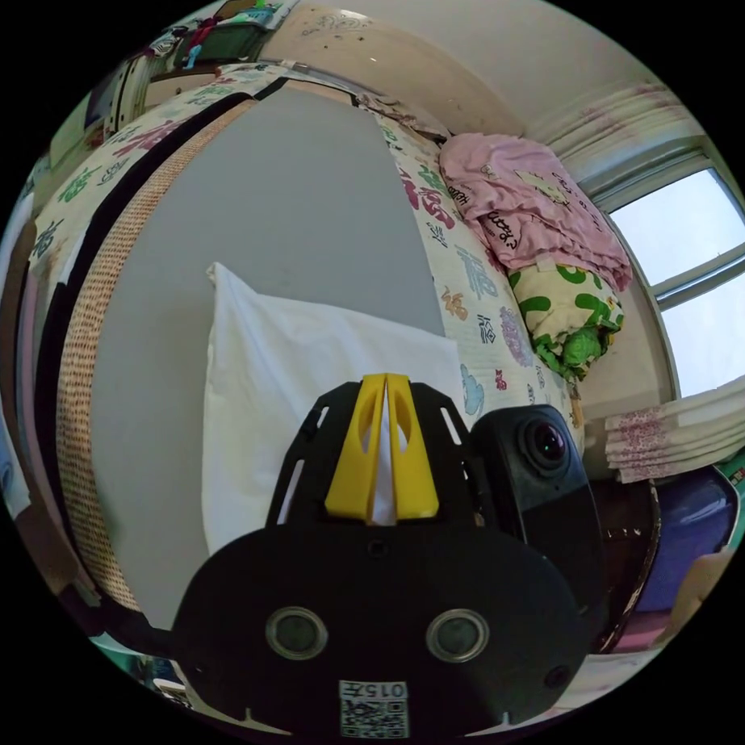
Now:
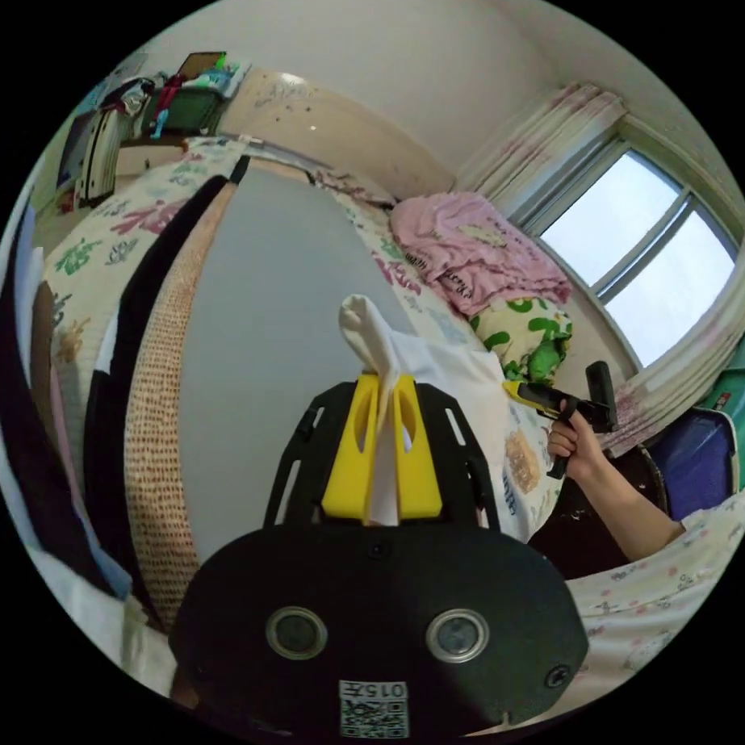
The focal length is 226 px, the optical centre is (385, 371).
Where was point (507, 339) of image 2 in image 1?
[547, 307]
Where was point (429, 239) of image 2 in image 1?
[479, 175]
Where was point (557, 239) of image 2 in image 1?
[625, 223]
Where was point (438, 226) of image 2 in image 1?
[492, 163]
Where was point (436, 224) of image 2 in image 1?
[489, 161]
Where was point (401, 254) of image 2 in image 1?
[442, 186]
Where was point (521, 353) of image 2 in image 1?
[559, 329]
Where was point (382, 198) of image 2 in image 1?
[437, 130]
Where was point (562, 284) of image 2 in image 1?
[624, 268]
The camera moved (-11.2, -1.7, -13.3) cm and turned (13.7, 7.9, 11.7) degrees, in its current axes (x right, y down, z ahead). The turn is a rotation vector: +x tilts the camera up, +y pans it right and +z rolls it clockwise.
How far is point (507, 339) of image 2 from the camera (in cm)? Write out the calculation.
In image 1: (547, 307)
Lens distortion: too large to triangulate
Depth by eye: about 103.8 cm
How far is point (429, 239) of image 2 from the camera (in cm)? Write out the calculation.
In image 1: (479, 175)
Lens distortion: too large to triangulate
Depth by eye: about 115.8 cm
